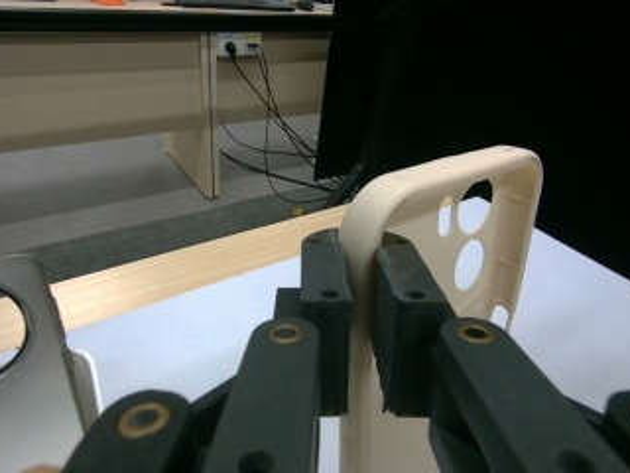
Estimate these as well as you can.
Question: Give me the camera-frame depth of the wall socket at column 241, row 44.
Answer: 155 centimeters

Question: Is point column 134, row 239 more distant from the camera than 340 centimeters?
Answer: no

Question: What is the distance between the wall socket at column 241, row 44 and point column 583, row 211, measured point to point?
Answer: 124 centimeters

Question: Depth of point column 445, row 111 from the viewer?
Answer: 129 centimeters

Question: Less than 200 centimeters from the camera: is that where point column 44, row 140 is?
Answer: yes

